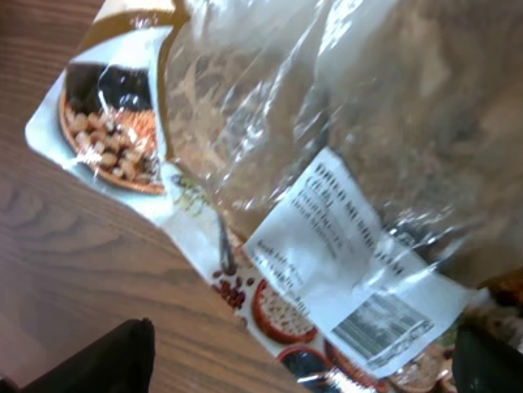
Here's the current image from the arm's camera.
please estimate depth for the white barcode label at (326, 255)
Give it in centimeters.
Around 9.9 centimeters.
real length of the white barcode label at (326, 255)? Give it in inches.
Best guess, 1.8 inches.
